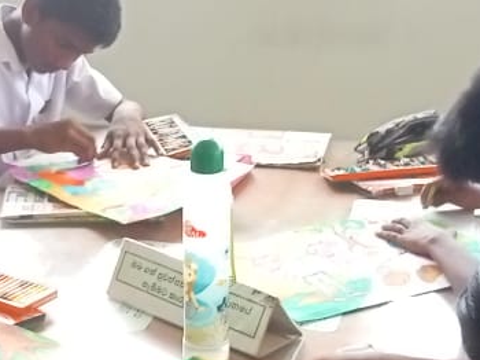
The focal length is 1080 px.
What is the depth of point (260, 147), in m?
1.906
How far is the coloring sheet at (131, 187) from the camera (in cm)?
170.2
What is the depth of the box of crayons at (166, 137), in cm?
193.3
